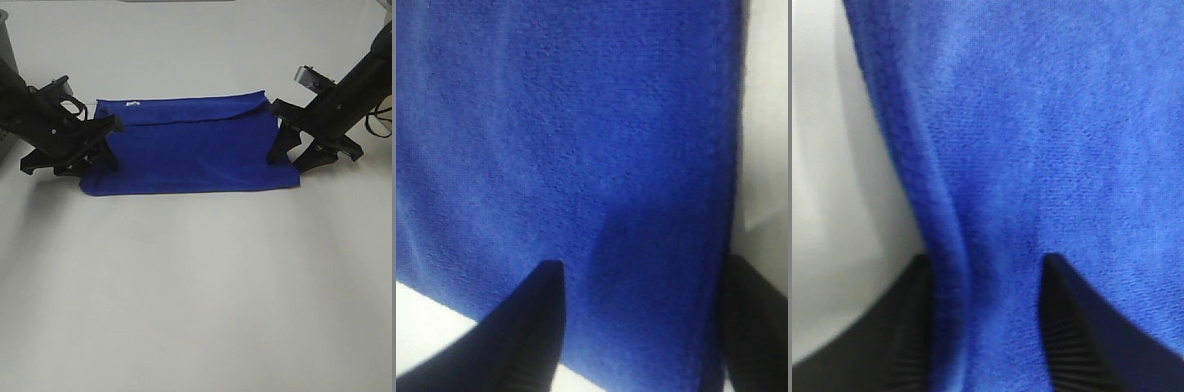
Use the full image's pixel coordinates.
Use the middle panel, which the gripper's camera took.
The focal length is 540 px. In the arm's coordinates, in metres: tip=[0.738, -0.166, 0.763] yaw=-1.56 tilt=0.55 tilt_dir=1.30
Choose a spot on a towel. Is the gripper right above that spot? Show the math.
Towel: at (534, 110)
Spot straight below the gripper: (662, 317)
Error right in the picture ≈ -0.044 m
Error up in the picture ≈ 0.043 m
Picture right, in the arm's axes = (cos(yaw), sin(yaw)) = (cos(-1.56), sin(-1.56)) = (0.011, -1.000)
Picture up, in the arm's axes = (-sin(yaw), cos(yaw)) = (1.000, 0.011)
Move = error right × picture right + error up × picture up = -0.044 × (0.011, -1.000) + 0.043 × (1.000, 0.011) = (0.043, 0.044) m
New position = tip + move = (0.738, -0.166) + (0.043, 0.044) = (0.781, -0.122) m
Length of the move = √(0.043² + 0.044²) = 0.062 m
Lined up (within 0.02 m)? 0.062 ≥ 0.02, so no
